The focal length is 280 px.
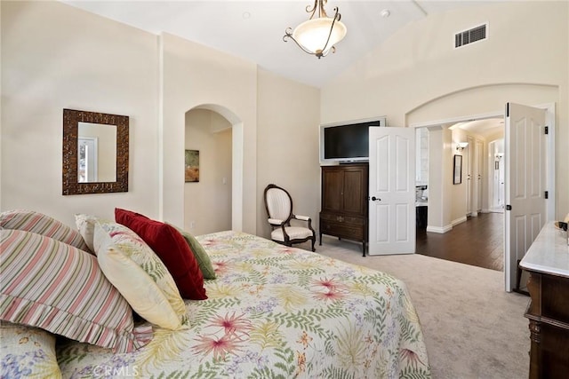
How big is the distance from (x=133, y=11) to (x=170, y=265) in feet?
10.3

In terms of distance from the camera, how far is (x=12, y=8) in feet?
8.47

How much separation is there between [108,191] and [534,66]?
518 centimetres

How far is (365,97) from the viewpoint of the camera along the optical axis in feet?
16.0

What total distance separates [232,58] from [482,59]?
343 cm

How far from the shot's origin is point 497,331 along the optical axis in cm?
218

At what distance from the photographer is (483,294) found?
9.43 ft

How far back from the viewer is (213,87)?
3.95m

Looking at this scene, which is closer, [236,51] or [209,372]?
[209,372]

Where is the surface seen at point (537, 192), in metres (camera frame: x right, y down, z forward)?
(2.95, 0.03, 3.24)

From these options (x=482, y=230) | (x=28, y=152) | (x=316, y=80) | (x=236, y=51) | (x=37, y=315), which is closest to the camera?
(x=37, y=315)

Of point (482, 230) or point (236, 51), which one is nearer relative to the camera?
point (236, 51)

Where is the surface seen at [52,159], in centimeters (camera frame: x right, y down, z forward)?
(-235, -30, 280)

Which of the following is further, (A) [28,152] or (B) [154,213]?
(B) [154,213]

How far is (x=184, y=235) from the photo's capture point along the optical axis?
5.26ft

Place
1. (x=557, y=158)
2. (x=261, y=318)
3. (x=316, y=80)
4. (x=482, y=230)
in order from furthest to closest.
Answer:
(x=482, y=230), (x=316, y=80), (x=557, y=158), (x=261, y=318)

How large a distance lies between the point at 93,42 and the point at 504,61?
4.86 m

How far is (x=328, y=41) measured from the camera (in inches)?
94.0

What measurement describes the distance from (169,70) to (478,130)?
326 inches

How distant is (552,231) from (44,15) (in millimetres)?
4861

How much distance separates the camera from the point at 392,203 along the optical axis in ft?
14.3

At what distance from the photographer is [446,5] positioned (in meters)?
3.79

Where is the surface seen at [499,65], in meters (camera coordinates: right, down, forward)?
(2.73, -1.58, 3.54)
